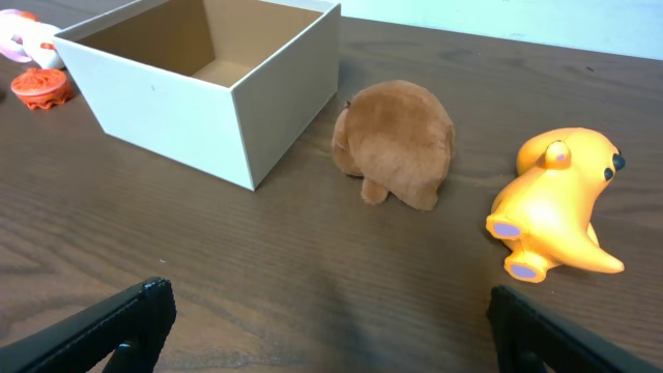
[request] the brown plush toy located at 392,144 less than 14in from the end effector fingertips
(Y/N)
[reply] Y
